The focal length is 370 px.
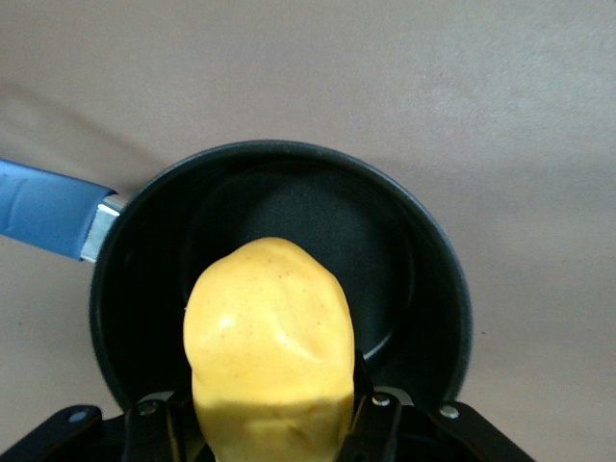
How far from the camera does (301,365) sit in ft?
0.335

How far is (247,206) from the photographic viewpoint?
9.15 inches

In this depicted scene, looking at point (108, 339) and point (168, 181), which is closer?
point (168, 181)

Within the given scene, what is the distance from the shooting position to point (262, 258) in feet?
0.365

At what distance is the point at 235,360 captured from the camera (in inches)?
4.01

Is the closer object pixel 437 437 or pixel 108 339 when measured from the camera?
pixel 437 437

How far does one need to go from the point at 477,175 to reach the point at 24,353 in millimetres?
343

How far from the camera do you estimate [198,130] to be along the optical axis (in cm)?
22.8

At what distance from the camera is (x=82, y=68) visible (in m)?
0.227

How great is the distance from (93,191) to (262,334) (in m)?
0.114

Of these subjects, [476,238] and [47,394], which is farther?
[47,394]

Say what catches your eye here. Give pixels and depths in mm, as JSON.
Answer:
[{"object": "potato", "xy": [269, 346], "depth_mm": 101}]

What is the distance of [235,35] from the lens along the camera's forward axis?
0.710 feet

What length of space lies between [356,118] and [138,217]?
0.433 ft

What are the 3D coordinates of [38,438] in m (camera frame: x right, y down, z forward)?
(-0.072, 0.055, 0.099)

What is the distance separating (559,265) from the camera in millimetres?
232

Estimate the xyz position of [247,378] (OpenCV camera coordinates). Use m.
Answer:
(-0.017, 0.040, 0.102)

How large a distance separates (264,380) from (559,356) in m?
0.233
